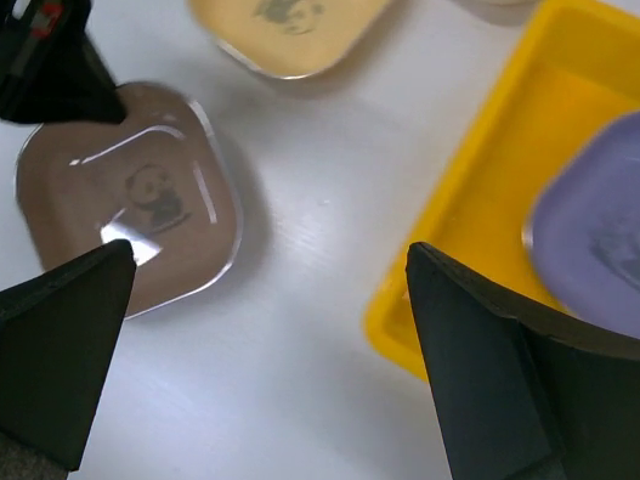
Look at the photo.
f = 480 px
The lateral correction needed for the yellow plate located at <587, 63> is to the right.
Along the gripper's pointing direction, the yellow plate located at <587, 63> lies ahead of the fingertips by 18.9 cm.
